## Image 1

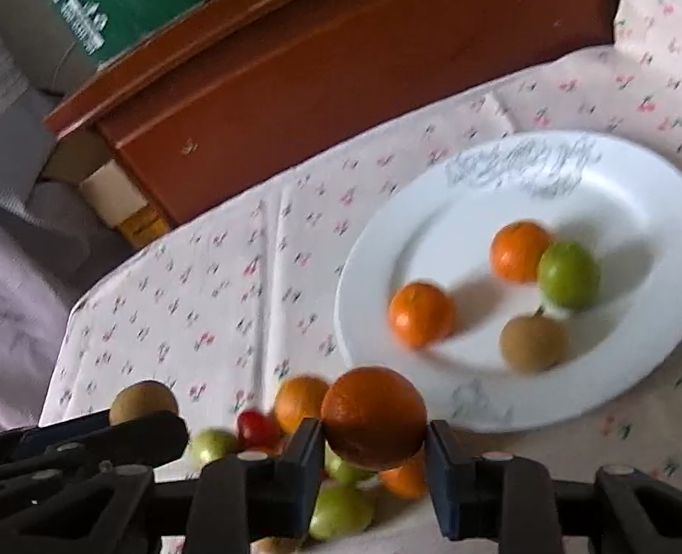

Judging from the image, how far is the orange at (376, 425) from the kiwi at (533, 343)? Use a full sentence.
The segment joining the orange at (376, 425) and the kiwi at (533, 343) has a length of 112 mm.
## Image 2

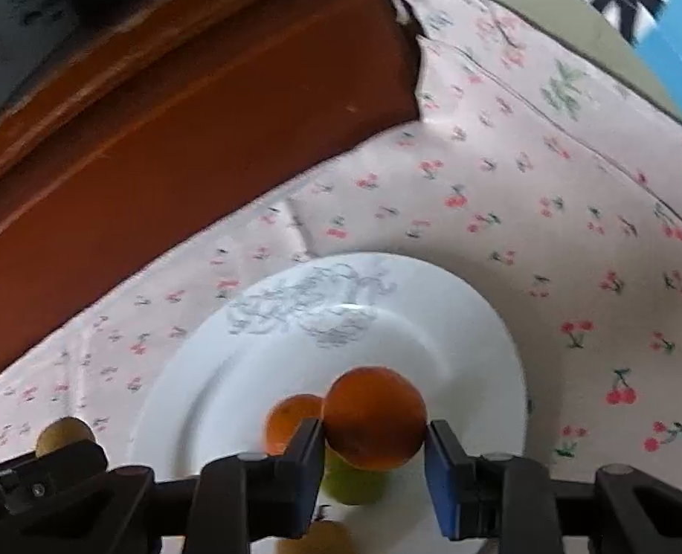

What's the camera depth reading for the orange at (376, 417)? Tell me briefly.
The depth of the orange at (376, 417) is 138 mm.
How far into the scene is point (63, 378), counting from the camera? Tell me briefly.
The z-distance from the camera to point (63, 378) is 377 mm.
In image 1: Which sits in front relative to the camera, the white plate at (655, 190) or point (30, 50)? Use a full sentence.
Weighing the white plate at (655, 190) against point (30, 50) for camera distance, the nearer is the white plate at (655, 190).
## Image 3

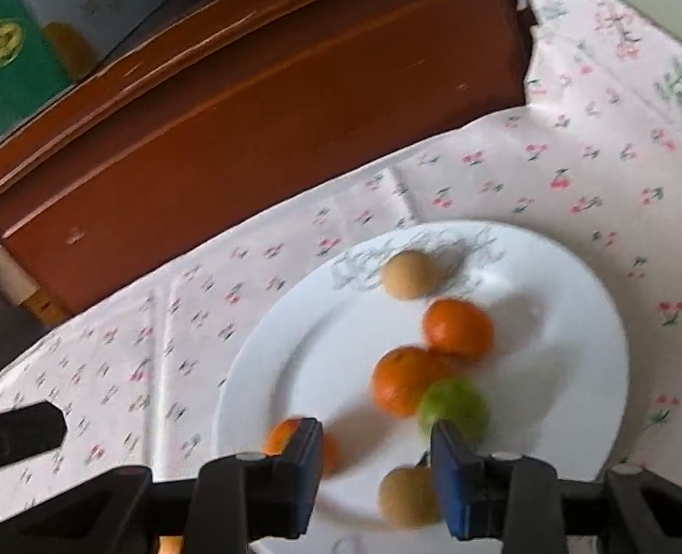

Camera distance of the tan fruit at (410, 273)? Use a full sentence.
The photo places the tan fruit at (410, 273) at a depth of 284 mm.
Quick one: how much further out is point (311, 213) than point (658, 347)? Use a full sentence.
Along the depth axis, point (311, 213) lies beyond point (658, 347) by 185 mm.
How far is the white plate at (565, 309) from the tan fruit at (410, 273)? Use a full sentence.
The 3D distance between the white plate at (565, 309) and the tan fruit at (410, 273) comes to 81 mm.
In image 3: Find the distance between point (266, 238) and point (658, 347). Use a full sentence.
The segment joining point (266, 238) and point (658, 347) has a length of 280 mm.
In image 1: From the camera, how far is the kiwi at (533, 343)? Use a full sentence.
From where the picture was taken, the kiwi at (533, 343) is about 223 mm away.
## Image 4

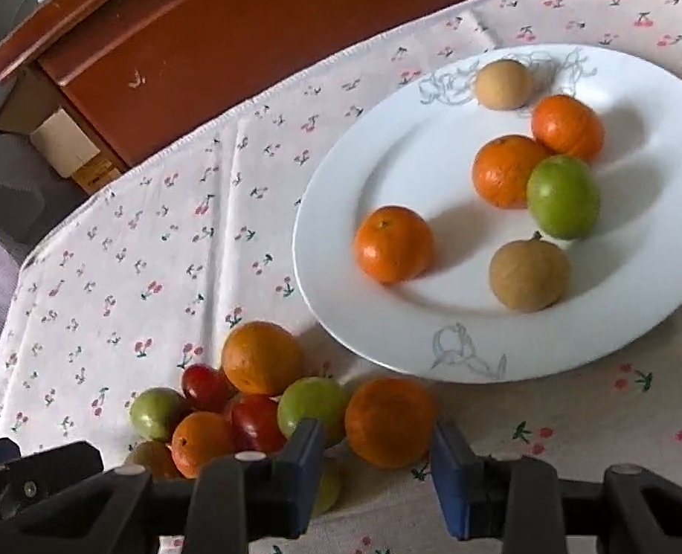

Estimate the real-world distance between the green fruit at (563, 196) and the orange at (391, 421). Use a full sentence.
The distance separating the green fruit at (563, 196) and the orange at (391, 421) is roughly 102 mm.
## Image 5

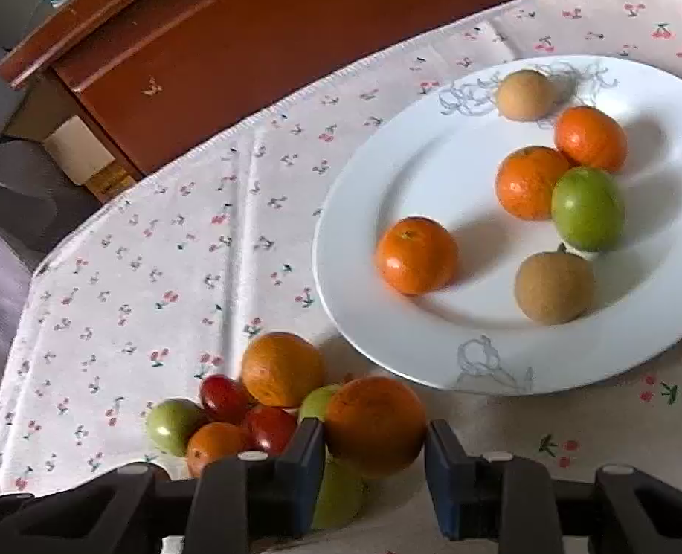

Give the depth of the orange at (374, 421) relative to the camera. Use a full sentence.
The orange at (374, 421) has a depth from the camera of 137 mm.
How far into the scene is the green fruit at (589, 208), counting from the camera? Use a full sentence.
The camera is separated from the green fruit at (589, 208) by 187 mm.
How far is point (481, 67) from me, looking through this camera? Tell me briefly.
The photo places point (481, 67) at a depth of 330 mm.
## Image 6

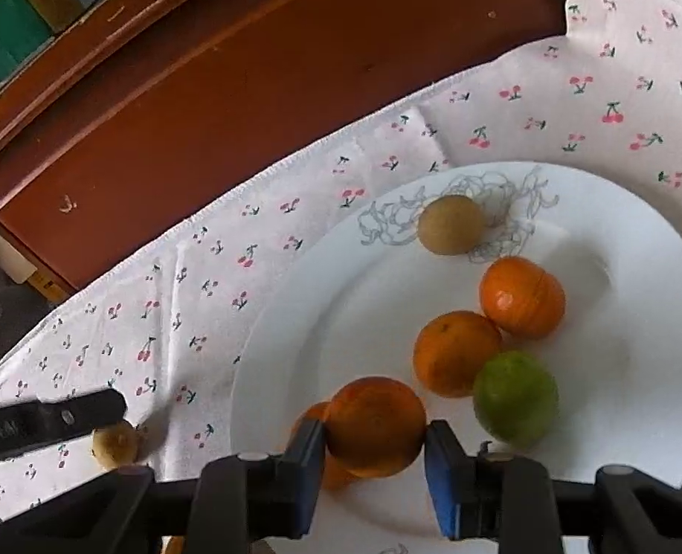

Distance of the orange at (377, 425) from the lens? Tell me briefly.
The orange at (377, 425) is at a depth of 136 mm.
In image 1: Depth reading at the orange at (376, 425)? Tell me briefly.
The orange at (376, 425) sits 138 mm from the camera.
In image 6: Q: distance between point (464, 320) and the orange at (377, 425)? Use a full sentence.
The estimated distance from the orange at (377, 425) to point (464, 320) is 74 mm.
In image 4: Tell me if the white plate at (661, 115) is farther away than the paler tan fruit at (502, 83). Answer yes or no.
no
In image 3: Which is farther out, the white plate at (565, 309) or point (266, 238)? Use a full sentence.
Checking the white plate at (565, 309) against point (266, 238), the farther from the camera turns out to be point (266, 238).
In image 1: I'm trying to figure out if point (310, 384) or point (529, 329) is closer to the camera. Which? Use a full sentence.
In the comparison between point (310, 384) and point (529, 329), the closer to the camera is point (529, 329).
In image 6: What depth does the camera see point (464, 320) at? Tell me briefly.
The distance between the lens and point (464, 320) is 197 mm.
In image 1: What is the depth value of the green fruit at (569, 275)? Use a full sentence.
Measured from the camera, the green fruit at (569, 275) is 231 mm away.
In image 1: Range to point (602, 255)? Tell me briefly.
The camera depth at point (602, 255) is 259 mm.
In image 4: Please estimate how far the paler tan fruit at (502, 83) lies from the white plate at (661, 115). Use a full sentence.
distance from the paler tan fruit at (502, 83) to the white plate at (661, 115) is roughly 81 mm
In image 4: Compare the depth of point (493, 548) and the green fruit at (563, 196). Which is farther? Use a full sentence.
As for point (493, 548) and the green fruit at (563, 196), the farther away is the green fruit at (563, 196).
